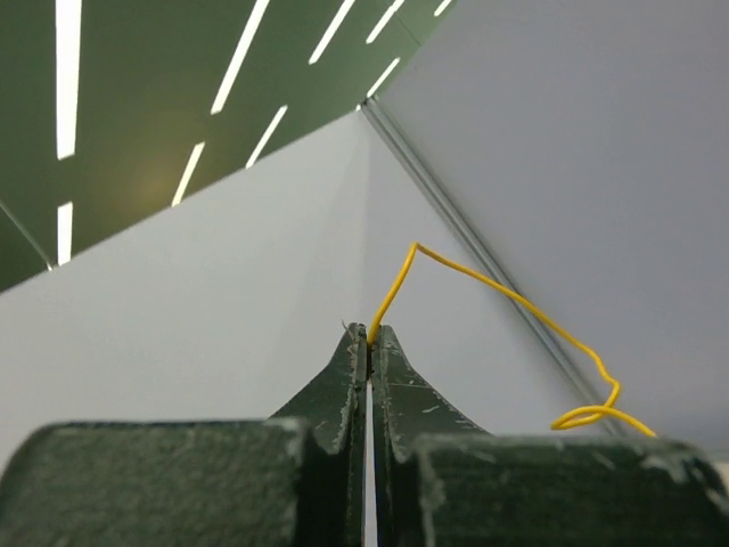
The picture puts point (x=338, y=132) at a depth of 96.3 centimetres.
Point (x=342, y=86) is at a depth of 367.2 centimetres.
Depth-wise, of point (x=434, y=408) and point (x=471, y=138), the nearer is point (x=434, y=408).
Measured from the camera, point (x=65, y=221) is 283.1 centimetres away.
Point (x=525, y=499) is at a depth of 3.1 centimetres.
